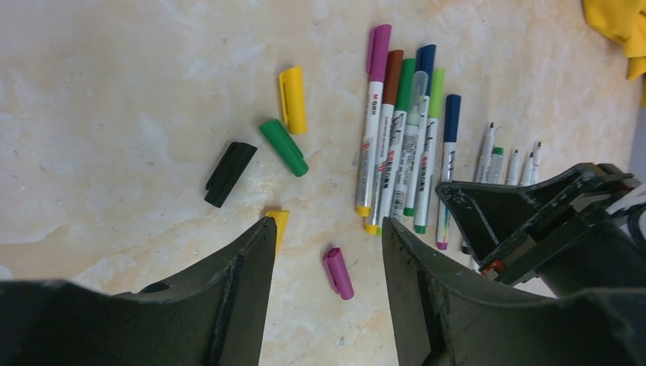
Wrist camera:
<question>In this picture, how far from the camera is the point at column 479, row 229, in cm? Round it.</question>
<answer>Approximately 26 centimetres.</answer>
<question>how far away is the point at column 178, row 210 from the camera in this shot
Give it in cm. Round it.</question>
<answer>Approximately 19 centimetres.</answer>
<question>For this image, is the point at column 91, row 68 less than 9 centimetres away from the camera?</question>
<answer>No.</answer>
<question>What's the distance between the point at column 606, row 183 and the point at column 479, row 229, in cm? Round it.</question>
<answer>Approximately 9 centimetres.</answer>
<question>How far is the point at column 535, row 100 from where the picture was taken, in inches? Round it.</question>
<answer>Approximately 15 inches.</answer>
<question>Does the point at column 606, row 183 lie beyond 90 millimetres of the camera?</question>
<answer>Yes.</answer>
